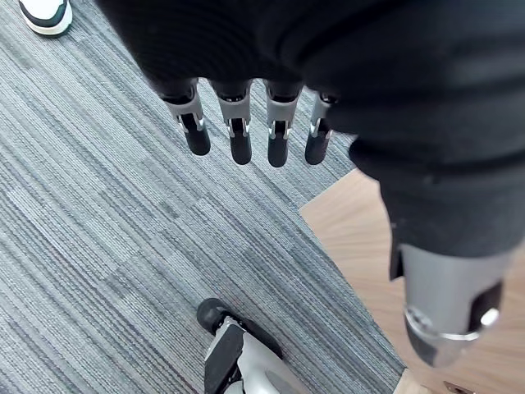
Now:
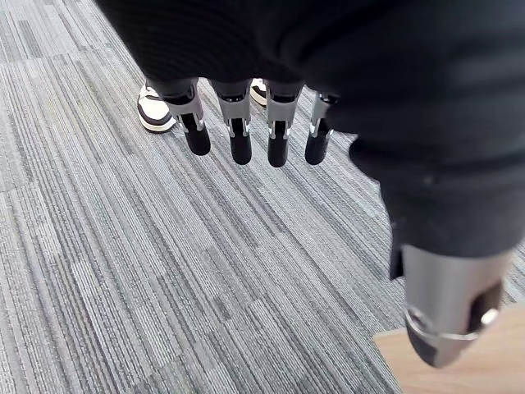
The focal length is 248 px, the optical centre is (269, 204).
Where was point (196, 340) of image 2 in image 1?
[151, 236]
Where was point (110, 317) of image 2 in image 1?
[64, 231]
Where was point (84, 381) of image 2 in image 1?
[57, 282]
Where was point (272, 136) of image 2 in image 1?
on the gripper
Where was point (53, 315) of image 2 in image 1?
[8, 238]
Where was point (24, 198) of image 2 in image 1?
out of view
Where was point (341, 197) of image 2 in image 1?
hidden
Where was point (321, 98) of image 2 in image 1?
on the gripper
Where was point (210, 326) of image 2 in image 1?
[161, 224]
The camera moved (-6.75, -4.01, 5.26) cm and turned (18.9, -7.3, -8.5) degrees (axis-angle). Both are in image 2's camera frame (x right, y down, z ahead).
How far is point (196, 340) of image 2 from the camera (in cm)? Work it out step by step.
Match in image 1: (151, 236)
Lens distortion: small
Without the rotation = (151, 236) rotated by (-18.9, 7.3, 8.5) degrees = (170, 305)
Parallax in y = 305 - 340 = -35 px
Pixels from centre = 305 - 204 = 101 px
Depth = (focal length · move down - pixels from centre · move ahead) / parallax = (248 · (-4.01) - 101 · 5.26) / (-35) = (-994.48 - 531.26) / (-35) = -1525.74 / (-35) = 43.6 cm
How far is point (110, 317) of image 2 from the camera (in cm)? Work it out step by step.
Match in image 1: (64, 231)
Lens distortion: small
Without the rotation = (64, 231) rotated by (-18.9, 7.3, 8.5) degrees = (93, 284)
Parallax in y = 284 - 317 = -33 px
Pixels from centre = 284 - 204 = 80 px
Depth = (focal length · move down - pixels from centre · move ahead) / parallax = (248 · (-4.01) - 80 · 5.26) / (-33) = (-994.48 - 420.8) / (-33) = -1415.28 / (-33) = 42.9 cm
